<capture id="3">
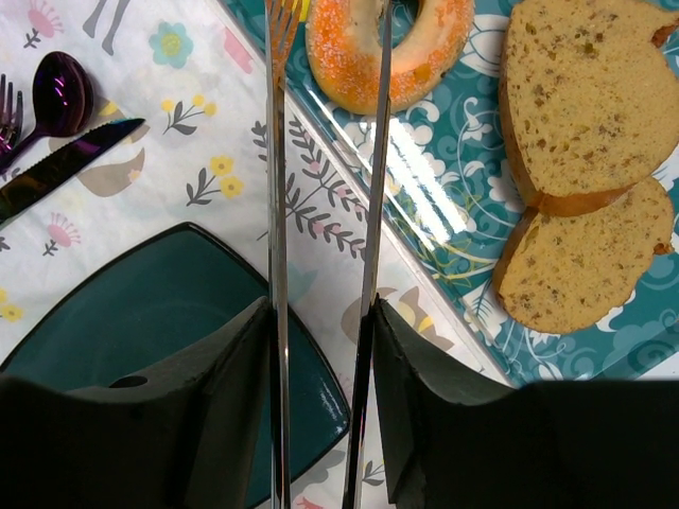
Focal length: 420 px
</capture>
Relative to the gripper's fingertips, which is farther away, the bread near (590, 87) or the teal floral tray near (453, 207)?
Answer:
bread
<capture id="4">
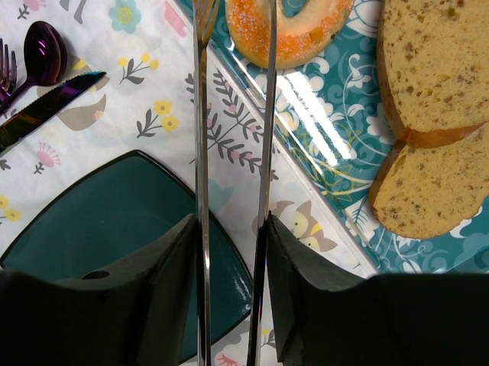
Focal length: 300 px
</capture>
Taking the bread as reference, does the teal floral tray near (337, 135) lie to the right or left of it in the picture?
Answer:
left
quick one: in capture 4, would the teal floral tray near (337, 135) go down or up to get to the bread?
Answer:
down
